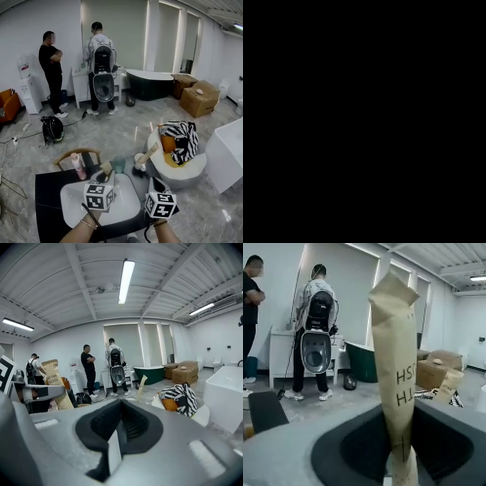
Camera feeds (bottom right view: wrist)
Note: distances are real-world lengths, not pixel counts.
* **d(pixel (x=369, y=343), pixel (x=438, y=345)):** 2.65 m
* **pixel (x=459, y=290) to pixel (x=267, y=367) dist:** 5.58 m
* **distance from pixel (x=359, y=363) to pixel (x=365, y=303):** 1.32 m
